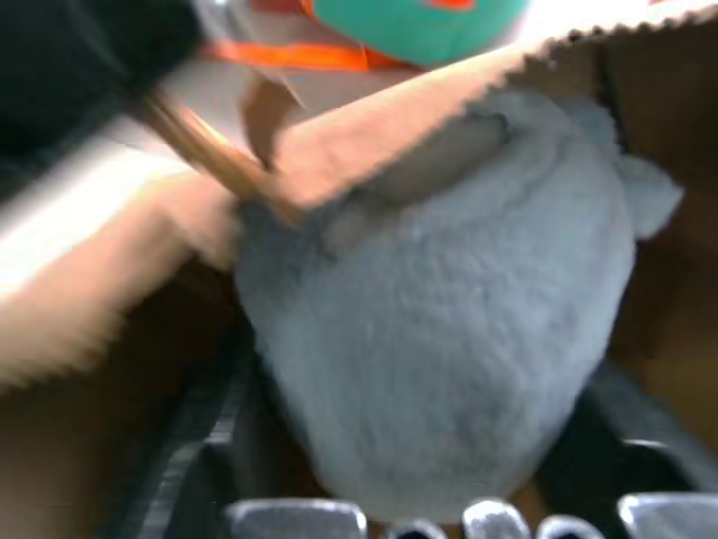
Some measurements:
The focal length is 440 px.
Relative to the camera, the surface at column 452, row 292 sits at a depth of 5.5 cm.
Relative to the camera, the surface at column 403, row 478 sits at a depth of 6.2 cm.
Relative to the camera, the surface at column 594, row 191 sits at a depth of 6.5 cm.
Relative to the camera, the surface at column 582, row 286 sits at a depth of 6.0 cm.
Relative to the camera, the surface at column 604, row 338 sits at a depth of 6.3 cm.
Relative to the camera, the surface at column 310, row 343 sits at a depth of 6.3 cm.
